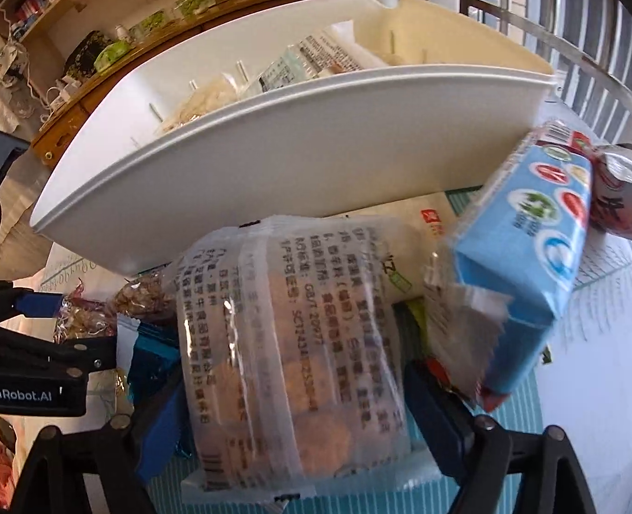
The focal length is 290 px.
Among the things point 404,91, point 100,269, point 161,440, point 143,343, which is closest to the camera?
point 161,440

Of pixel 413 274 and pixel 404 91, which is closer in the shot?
pixel 404 91

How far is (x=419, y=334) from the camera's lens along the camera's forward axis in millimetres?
117

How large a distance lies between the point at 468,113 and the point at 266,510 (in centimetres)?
19.9

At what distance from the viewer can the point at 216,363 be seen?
88mm

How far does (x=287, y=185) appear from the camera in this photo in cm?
12.4

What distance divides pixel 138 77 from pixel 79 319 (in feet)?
0.893

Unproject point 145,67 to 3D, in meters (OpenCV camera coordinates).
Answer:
(-0.186, -0.223, 0.225)

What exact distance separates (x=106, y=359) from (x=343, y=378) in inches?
4.84

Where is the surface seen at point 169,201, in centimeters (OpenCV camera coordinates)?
(-6.6, -2.6, 11.5)

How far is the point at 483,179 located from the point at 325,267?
10.9 centimetres

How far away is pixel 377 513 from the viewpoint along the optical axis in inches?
3.42

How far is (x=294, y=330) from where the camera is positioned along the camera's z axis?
3.57 inches

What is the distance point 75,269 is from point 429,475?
0.325 meters

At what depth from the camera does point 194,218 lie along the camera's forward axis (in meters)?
0.130

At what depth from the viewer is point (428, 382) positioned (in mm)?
88

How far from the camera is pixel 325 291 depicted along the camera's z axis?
9.7 centimetres

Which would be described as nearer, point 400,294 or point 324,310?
point 324,310

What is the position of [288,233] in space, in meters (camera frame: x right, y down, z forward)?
(-0.010, -0.009, 0.107)

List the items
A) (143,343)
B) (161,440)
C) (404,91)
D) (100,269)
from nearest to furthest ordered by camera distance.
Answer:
(161,440), (404,91), (143,343), (100,269)

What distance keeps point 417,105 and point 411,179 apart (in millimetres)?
45

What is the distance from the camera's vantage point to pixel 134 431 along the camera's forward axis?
58 mm

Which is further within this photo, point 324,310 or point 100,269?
point 100,269
